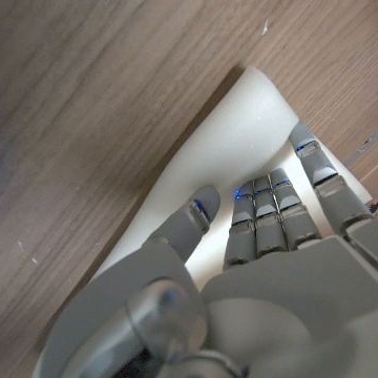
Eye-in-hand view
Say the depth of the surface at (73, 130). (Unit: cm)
roughly 11.6 cm

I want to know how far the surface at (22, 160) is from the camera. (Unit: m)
roughly 0.117 m

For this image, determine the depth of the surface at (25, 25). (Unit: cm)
roughly 9.1 cm

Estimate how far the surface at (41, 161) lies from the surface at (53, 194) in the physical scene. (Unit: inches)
roughly 0.7 in

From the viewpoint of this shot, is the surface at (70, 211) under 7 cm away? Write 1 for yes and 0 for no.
0

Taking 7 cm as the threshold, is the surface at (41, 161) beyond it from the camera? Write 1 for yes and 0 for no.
1

